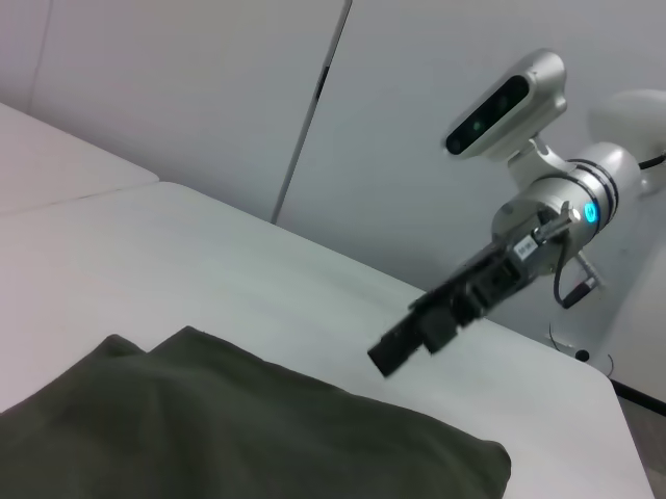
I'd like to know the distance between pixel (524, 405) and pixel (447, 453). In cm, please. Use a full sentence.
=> Pixel (524, 405) and pixel (447, 453) are 18.6cm apart.
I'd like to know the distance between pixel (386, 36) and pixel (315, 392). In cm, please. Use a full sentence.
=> Pixel (386, 36) and pixel (315, 392) are 49.6cm apart.
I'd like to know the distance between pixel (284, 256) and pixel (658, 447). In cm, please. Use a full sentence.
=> Pixel (284, 256) and pixel (658, 447) are 208.5cm apart.
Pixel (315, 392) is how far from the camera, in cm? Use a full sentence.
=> The z-distance from the camera to pixel (315, 392) is 43.0cm.
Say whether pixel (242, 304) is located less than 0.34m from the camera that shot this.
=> no
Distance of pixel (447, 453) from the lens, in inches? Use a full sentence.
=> The camera sees pixel (447, 453) at a depth of 16.5in.
